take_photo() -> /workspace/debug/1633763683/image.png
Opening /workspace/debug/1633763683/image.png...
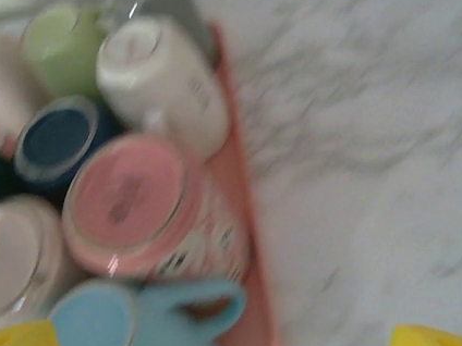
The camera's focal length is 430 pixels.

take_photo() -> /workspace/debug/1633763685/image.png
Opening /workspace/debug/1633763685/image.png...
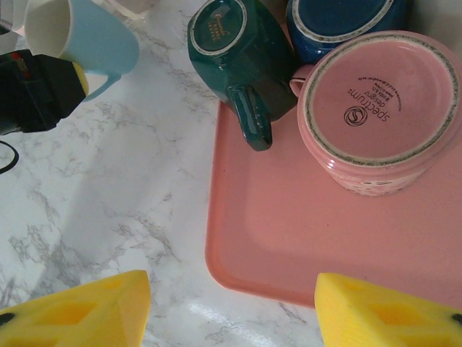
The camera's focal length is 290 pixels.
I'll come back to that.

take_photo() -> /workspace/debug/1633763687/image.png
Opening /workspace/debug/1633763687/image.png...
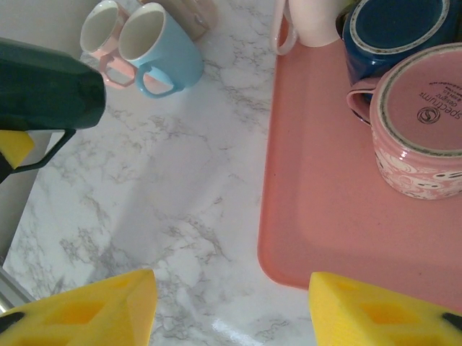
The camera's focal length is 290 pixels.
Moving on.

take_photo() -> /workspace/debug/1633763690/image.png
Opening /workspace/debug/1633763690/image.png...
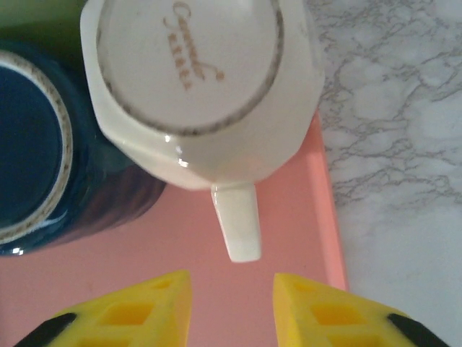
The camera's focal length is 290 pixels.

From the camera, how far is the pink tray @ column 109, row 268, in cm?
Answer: Around 18.7 centimetres.
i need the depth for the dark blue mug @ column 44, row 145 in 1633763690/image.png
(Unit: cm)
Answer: Around 9.8 centimetres.
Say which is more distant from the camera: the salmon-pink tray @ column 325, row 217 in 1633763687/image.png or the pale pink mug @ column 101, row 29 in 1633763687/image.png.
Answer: The pale pink mug.
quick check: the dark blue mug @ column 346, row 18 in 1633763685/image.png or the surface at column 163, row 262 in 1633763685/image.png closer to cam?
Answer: The dark blue mug @ column 346, row 18 in 1633763685/image.png.
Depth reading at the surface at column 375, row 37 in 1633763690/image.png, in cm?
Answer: Around 17.2 centimetres.
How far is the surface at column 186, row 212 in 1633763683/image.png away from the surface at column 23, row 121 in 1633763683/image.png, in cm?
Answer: Around 27.0 centimetres.
